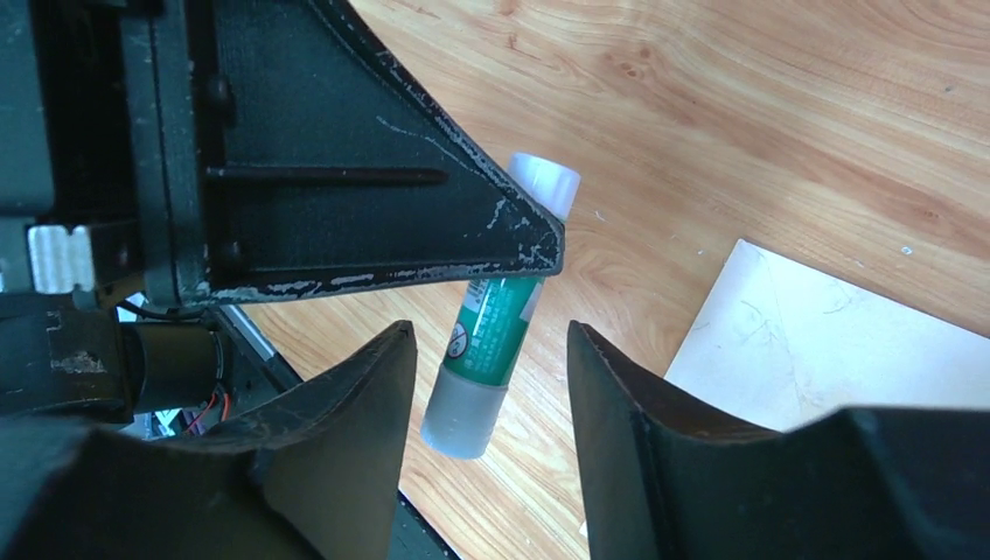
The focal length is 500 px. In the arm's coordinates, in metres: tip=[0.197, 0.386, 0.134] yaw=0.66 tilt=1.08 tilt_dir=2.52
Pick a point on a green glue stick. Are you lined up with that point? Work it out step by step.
Green glue stick: at (500, 300)
Where the gripper would land, going straight down: (590, 339)
Gap right in the image ≈ 0.020 m (as if seen from straight overhead; perspective puts the point's pixel left of the landing spot)
Gap up in the image ≈ 0.009 m
Image right, in the arm's axes = (cos(yaw), sin(yaw)) = (cos(0.66), sin(0.66)) = (0.790, 0.613)
Image up, in the arm's axes = (-sin(yaw), cos(yaw)) = (-0.613, 0.790)
Move = gap right · image right + gap up · image up = 0.020 · (0.790, 0.613) + 0.009 · (-0.613, 0.790) = (0.010, 0.019) m
Target = tip + move = (0.197, 0.386) + (0.010, 0.019) = (0.207, 0.405) m
Distance to move = √(0.010² + 0.019²) = 0.021 m
Lined up (within 0.02 m)? 0.021 ≥ 0.02, so no
